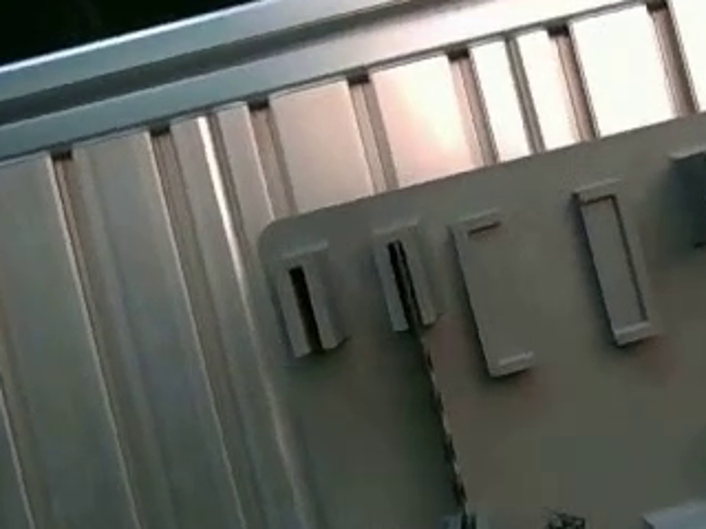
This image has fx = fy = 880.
[request] What's the depth to pixel (49, 327)?
[a] 14.0 inches
[b] 6.4 inches
[reply] a
[request] What's the depth to pixel (431, 395)?
[a] 21.6 inches
[b] 12.9 inches
[reply] b
[request] What's the depth to pixel (16, 5)?
[a] 89.9 inches
[b] 44.6 inches
[reply] b
